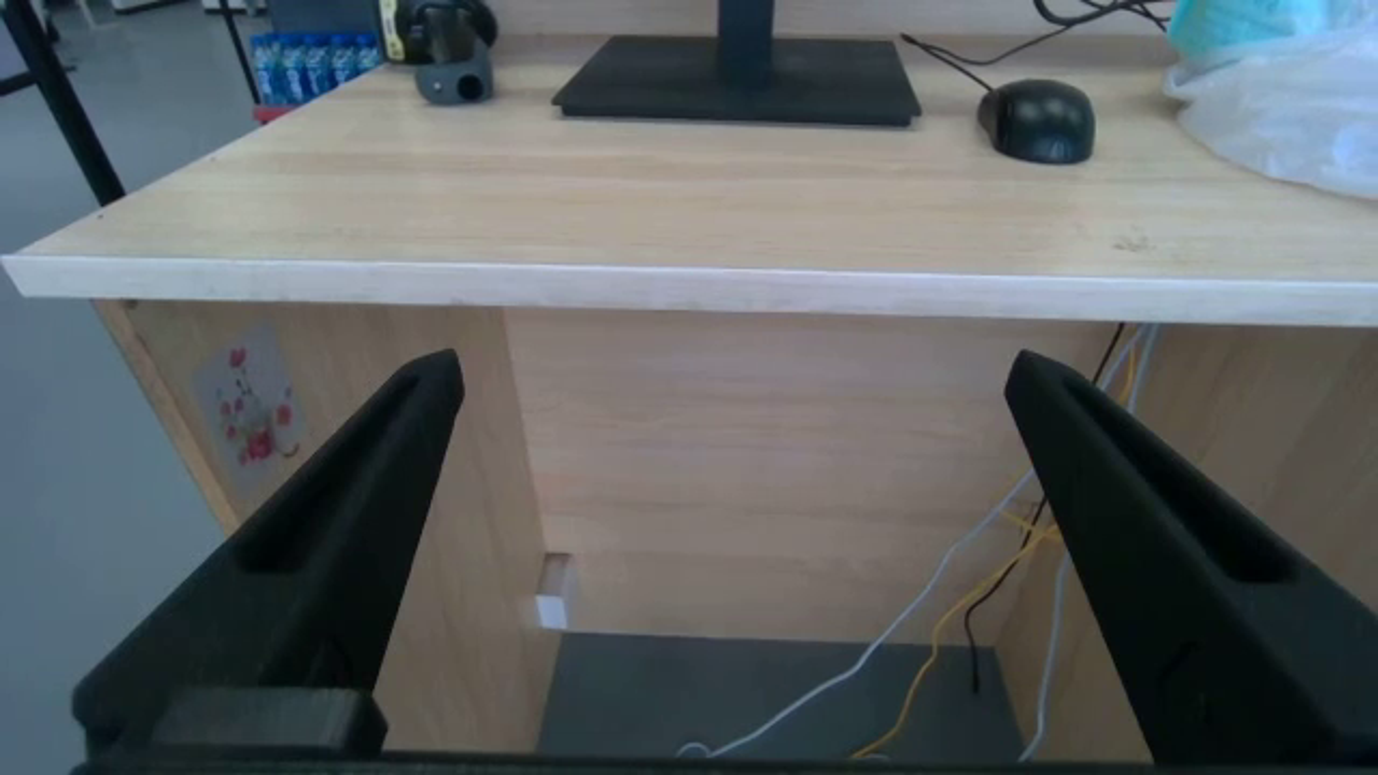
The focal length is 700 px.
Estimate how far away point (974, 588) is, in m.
1.08
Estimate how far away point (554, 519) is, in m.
1.06
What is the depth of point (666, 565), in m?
1.11
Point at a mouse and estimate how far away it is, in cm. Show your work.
Pixel: (1036, 117)
Opposite edges: (978, 121), (1094, 121)
Apparent size = 1094 - 978 = 116 px
True size ≈ 6.3 cm
Depth = focal length × true size / apparent size = 700 × 6.3 / 116 = 38.0 cm
